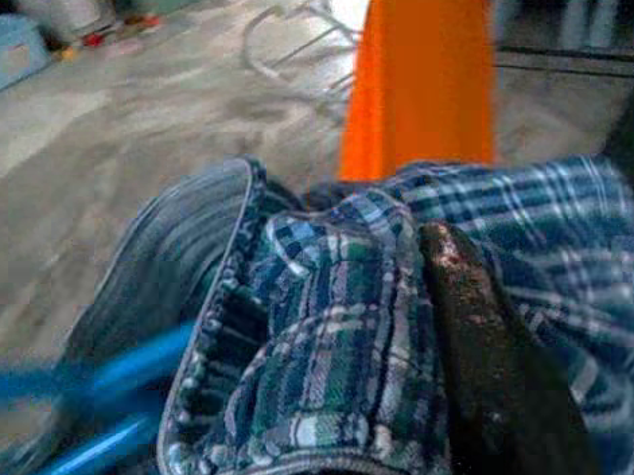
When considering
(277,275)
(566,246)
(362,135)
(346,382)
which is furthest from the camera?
(362,135)

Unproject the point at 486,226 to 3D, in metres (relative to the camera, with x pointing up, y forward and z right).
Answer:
(0.002, 0.113, 0.036)

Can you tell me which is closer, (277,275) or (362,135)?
(277,275)

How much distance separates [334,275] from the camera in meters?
0.072

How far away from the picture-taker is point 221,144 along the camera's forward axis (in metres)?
1.519

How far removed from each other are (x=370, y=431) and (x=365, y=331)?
0.012 meters

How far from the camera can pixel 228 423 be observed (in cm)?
7.1

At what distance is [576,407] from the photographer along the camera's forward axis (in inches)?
2.37

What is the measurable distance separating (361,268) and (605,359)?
2.52 inches

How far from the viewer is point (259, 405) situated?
0.067 meters

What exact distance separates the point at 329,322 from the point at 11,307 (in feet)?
4.122

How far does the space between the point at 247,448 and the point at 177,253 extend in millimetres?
90

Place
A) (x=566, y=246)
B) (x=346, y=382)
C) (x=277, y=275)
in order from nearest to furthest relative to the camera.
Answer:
(x=346, y=382) → (x=277, y=275) → (x=566, y=246)

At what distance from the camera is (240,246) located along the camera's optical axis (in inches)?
4.02

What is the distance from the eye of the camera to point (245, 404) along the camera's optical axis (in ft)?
0.225

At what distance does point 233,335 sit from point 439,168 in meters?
0.063

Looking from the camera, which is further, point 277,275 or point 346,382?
point 277,275

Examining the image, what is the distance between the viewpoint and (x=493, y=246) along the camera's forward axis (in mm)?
110

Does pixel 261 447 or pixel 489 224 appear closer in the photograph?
pixel 261 447

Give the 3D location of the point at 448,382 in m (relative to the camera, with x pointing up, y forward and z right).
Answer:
(-0.016, 0.060, 0.015)

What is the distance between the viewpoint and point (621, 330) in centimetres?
10.7

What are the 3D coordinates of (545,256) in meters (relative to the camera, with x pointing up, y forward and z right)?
(-0.004, 0.111, 0.048)

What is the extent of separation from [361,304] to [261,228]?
0.041m
